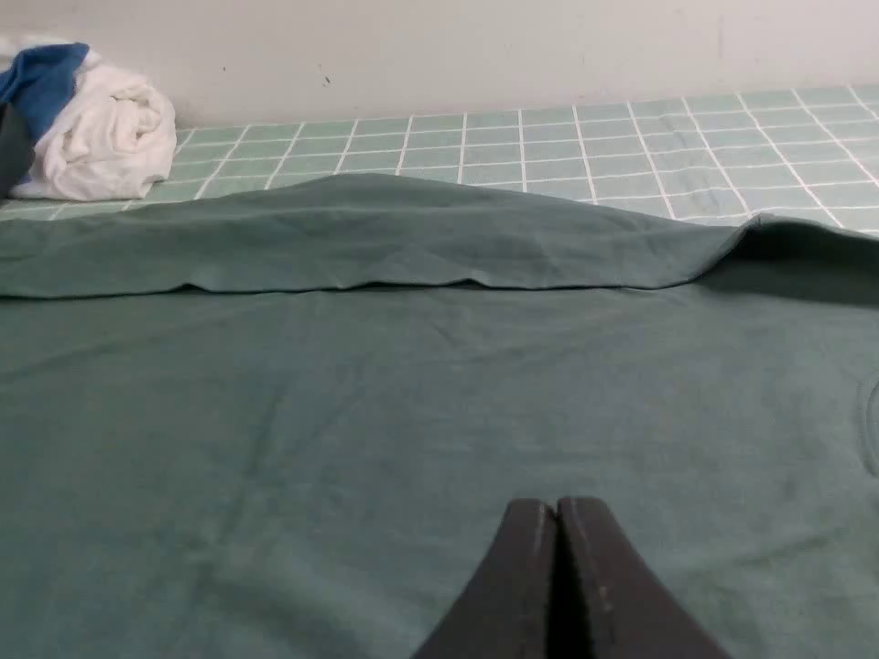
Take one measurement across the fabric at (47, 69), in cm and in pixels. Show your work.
Actual size: about 7.2 cm
Edge pixels: (12, 104), (74, 43)
Size in the image = sqrt((74 - 12)^2 + (104 - 43)^2) = 87 px
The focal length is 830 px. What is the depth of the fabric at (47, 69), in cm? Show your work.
Distance from the camera = focal length * actual size / size in the image = 830 * 7.2 / 87 = 68.7 cm
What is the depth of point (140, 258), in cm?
52.2
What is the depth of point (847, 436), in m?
0.358
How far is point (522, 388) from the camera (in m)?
0.400
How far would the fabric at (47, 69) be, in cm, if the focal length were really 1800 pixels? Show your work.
Distance from the camera = focal length * actual size / size in the image = 1800 * 7.2 / 87 = 149.0 cm
